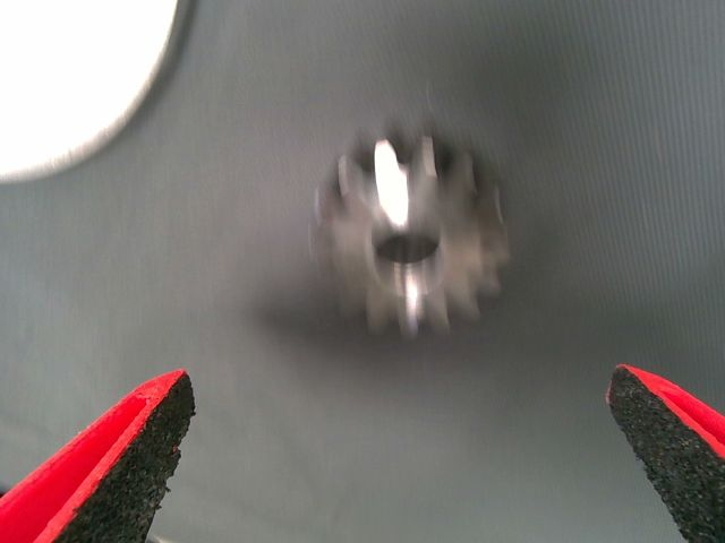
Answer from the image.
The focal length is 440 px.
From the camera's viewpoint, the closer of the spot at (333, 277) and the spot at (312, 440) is the spot at (333, 277).
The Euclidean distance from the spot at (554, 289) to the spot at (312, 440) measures 105 millimetres.
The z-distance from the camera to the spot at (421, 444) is 164 millimetres.
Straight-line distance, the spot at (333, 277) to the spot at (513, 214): 53 millimetres.
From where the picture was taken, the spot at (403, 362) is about 144 millimetres away.
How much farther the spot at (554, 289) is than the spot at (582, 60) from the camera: 31 millimetres.
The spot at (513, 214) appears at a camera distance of 114 millimetres.
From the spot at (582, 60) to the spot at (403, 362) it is 97 millimetres.
